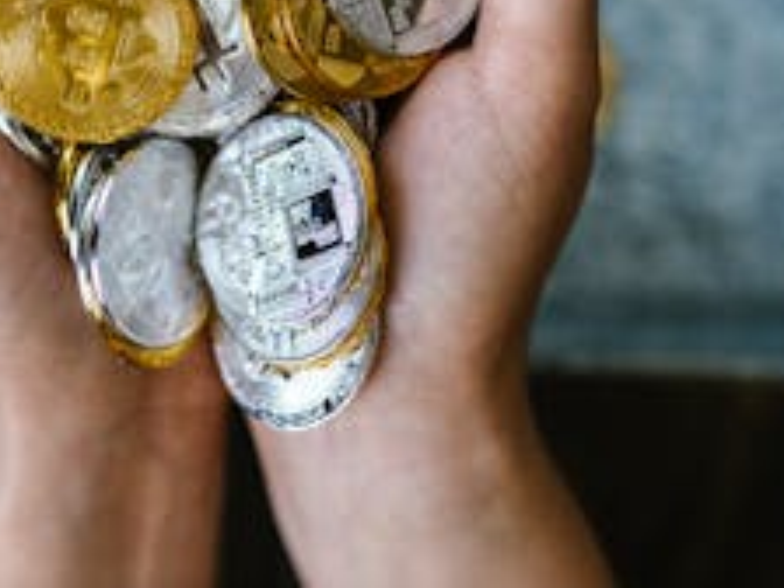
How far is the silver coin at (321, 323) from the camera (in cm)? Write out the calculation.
Edge pixels: (217, 342), (386, 256)
Real size ≈ 3.4 cm
Size in pixels = sqrt((386 - 217)^2 + (342 - 256)^2) = 190 px
Focal length ≈ 2770 px
Distance from the camera = focal length * real size / size in pixels = 2770 * 3.4 / 190 = 49.6 cm
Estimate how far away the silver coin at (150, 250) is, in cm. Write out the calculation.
Edge pixels: (148, 138), (163, 362)
Real size ≈ 4.1 cm
Size in pixels = sqrt((163 - 148)^2 + (362 - 138)^2) = 225 px
Distance from the camera = focal length * real size / size in pixels = 2770 * 4.1 / 225 = 50.5 cm
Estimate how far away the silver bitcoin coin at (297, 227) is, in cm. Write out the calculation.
Edge pixels: (285, 113), (285, 319)
Real size ≈ 3.8 cm
Size in pixels = 319 - 113 = 206 px
Distance from the camera = focal length * real size / size in pixels = 2770 * 3.8 / 206 = 51.1 cm
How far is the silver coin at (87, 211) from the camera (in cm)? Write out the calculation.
Edge pixels: (104, 147), (73, 262)
Real size ≈ 2.2 cm
Size in pixels = sqrt((104 - 73)^2 + (262 - 147)^2) = 119 px
Distance from the camera = focal length * real size / size in pixels = 2770 * 2.2 / 119 = 51.2 cm
